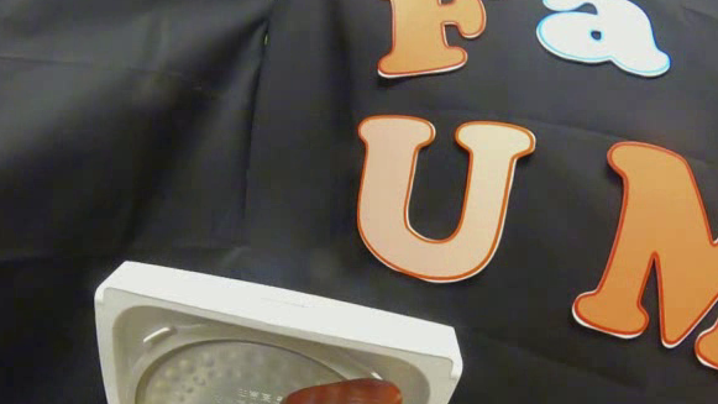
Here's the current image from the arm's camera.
<question>I need the depth offset of point <410, 46> relative to the open lid at <216, 389>, please. (Unit: metres)</question>
<answer>0.518 m</answer>
<question>Could you estimate how far point <613, 250> is from the camera? (Unit: metres)</question>
<answer>0.509 m</answer>
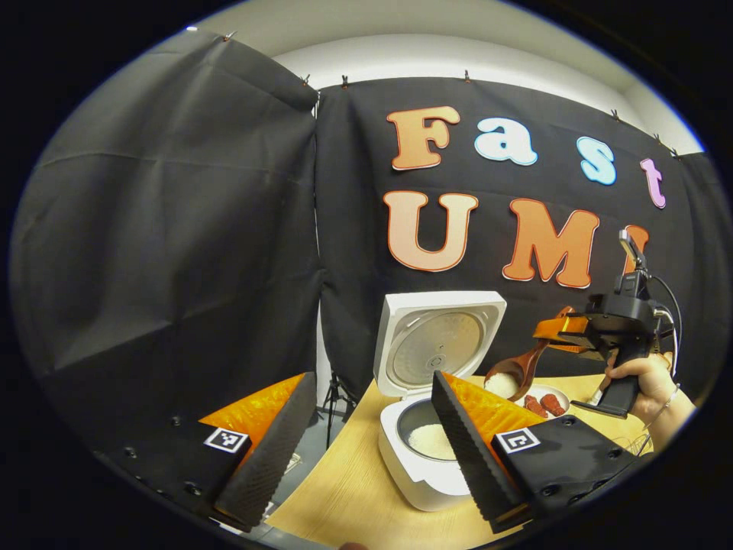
<question>I need the depth offset of point <486, 260> relative to point <540, 402>, please. (Unit: metres)</question>
<answer>0.268 m</answer>
<question>Could you estimate how far point <258, 378> is from the camera? (Unit: metres)</question>
<answer>0.621 m</answer>
